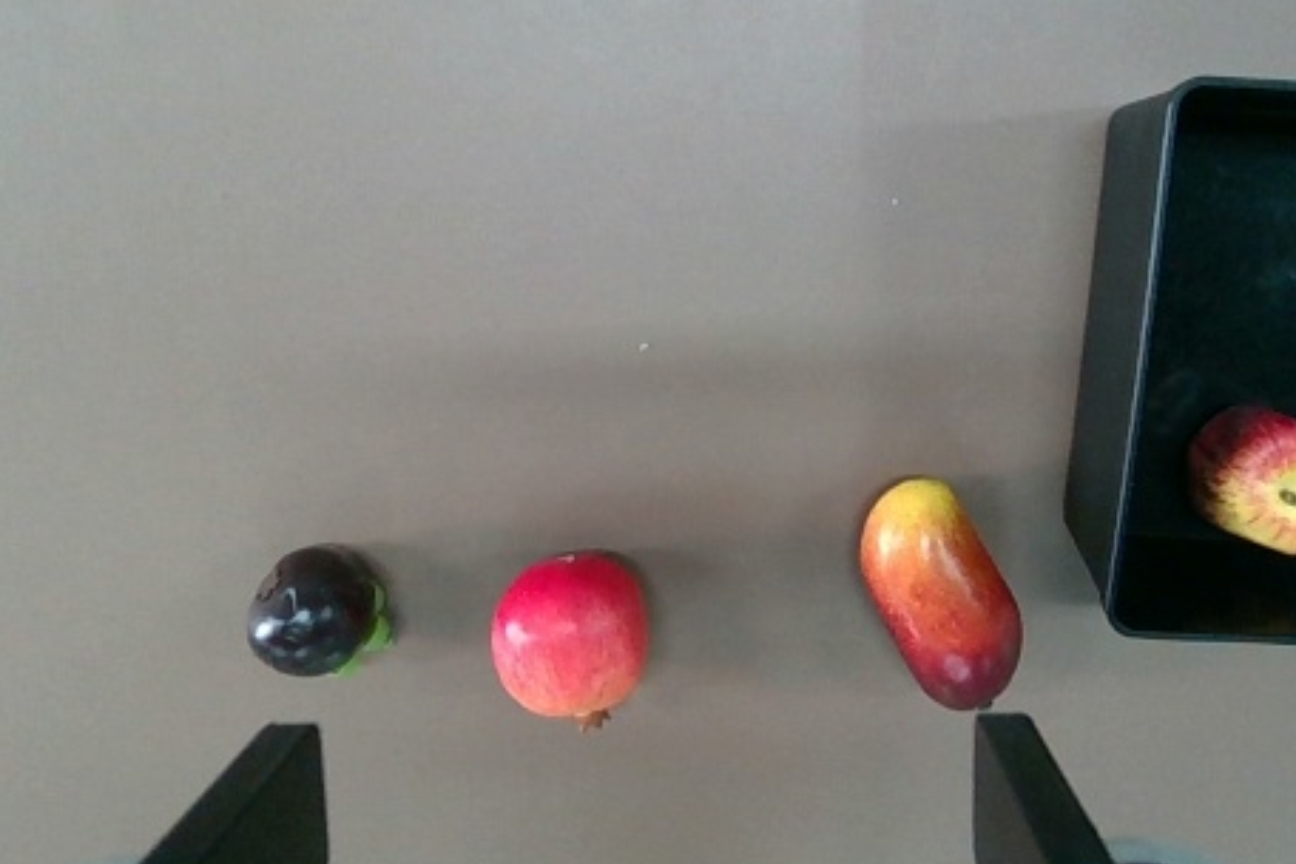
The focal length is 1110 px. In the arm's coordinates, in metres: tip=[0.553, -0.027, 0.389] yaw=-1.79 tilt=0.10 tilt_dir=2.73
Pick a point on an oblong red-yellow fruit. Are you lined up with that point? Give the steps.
Oblong red-yellow fruit: at (939, 592)
Where the gripper would land: (720, 301)
Offset right in the picture: about 0.103 m
Offset up in the picture: about -0.134 m
Picture right, in the arm's axes = (cos(yaw), sin(yaw)) = (cos(-1.79), sin(-1.79)) = (-0.217, -0.976)
Picture up, in the arm's axes = (-sin(yaw), cos(yaw)) = (0.976, -0.217)
Move = offset right * picture right + offset up * picture up = 0.103 * (-0.217, -0.976) + (-0.134) * (0.976, -0.217) = (-0.153, -0.071) m
New position = tip + move = (0.553, -0.027) + (-0.153, -0.071) = (0.400, -0.098) m
Length of the move = sqrt((-0.153)^2 + (-0.071)^2) = 0.169 m
Lined up (within 0.02 m)? 0.169 >= 0.02, so no
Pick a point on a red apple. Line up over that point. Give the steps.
Red apple: at (1274, 478)
Where the gripper would land: (720, 301)
Offset right in the picture: about 0.255 m
Offset up in the picture: about -0.077 m
Picture right, in the arm's axes = (cos(yaw), sin(yaw)) = (cos(-1.79), sin(-1.79)) = (-0.217, -0.976)
Picture up, in the arm's axes = (-sin(yaw), cos(yaw)) = (0.976, -0.217)
Move = offset right * picture right + offset up * picture up = 0.255 * (-0.217, -0.976) + (-0.077) * (0.976, -0.217) = (-0.130, -0.232) m
New position = tip + move = (0.553, -0.027) + (-0.130, -0.232) = (0.423, -0.259) m
Length of the move = sqrt((-0.130)^2 + (-0.232)^2) = 0.266 m
Already lined up (within 0.02 m)? 0.266 >= 0.02, so no
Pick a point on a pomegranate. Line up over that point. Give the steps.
Pomegranate: at (567, 635)
Where the gripper would land: (720, 301)
Offset right in the picture: about -0.075 m
Offset up in the picture: about -0.148 m
Picture right, in the arm's axes = (cos(yaw), sin(yaw)) = (cos(-1.79), sin(-1.79)) = (-0.217, -0.976)
Picture up, in the arm's axes = (-sin(yaw), cos(yaw)) = (0.976, -0.217)
Move = offset right * picture right + offset up * picture up = -0.075 * (-0.217, -0.976) + (-0.148) * (0.976, -0.217) = (-0.128, 0.105) m
New position = tip + move = (0.553, -0.027) + (-0.128, 0.105) = (0.425, 0.078) m
Length of the move = sqrt((-0.128)^2 + 0.105^2) = 0.166 m
Already lined up (within 0.02 m)? 0.166 >= 0.02, so no
